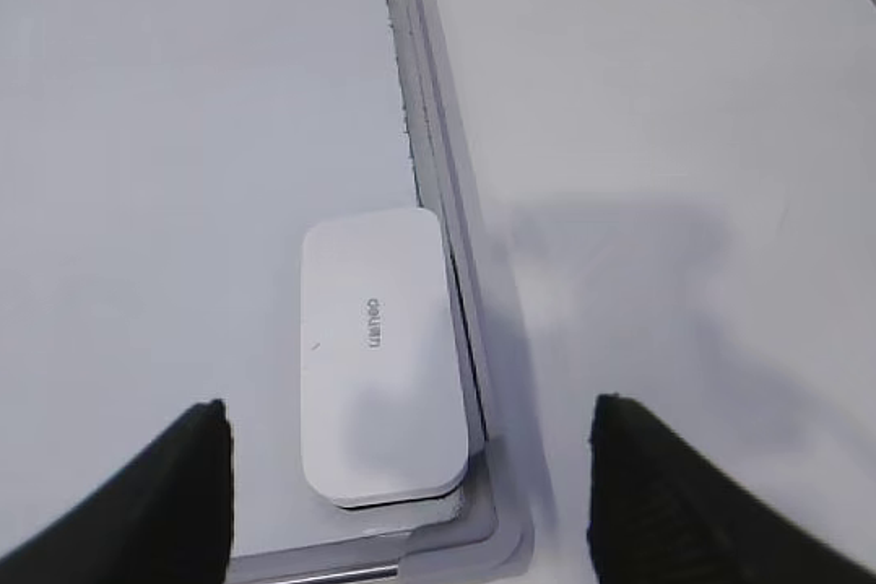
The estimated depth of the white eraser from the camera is 29.2 centimetres.
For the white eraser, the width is 5.8 centimetres.
